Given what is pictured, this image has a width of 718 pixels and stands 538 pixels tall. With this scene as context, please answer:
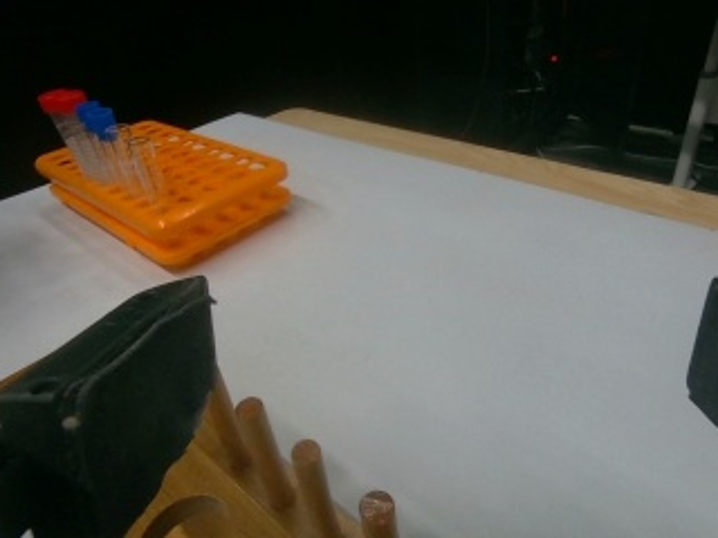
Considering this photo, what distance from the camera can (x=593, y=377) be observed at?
9.80 inches

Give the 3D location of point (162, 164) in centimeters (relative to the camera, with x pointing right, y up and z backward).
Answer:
(-17.2, 9.2, -44.5)

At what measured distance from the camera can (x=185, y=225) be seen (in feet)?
1.186

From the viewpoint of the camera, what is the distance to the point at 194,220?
1.199ft

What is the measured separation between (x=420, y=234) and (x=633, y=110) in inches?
56.61

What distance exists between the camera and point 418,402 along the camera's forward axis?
0.254 metres

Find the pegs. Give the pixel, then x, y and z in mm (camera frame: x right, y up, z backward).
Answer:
(313, 476), at (-14, -65, -153)

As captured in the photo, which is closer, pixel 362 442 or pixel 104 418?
pixel 104 418

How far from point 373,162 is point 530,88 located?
1.529 m

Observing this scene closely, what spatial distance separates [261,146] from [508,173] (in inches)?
11.22

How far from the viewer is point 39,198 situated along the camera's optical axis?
20.89 inches

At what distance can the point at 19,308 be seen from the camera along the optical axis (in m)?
0.373

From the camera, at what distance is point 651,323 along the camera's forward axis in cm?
27.3

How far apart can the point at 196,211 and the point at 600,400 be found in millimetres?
293

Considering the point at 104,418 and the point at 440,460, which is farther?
the point at 440,460

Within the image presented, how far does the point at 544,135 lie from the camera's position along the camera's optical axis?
6.419ft

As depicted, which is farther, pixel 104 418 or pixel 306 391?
pixel 306 391

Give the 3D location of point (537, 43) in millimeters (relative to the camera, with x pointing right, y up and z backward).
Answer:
(696, 880, -1838)
